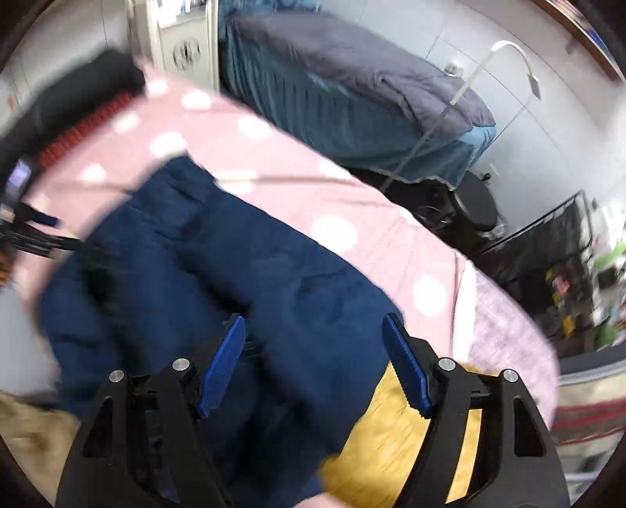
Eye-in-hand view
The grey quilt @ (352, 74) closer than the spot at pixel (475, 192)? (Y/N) Y
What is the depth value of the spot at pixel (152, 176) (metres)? 0.331 m
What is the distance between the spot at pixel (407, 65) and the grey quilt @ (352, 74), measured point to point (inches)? 12.0 in
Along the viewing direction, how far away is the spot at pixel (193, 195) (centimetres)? 33.4 cm
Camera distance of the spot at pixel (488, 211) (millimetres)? 871 mm
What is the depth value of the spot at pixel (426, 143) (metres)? 0.684 m
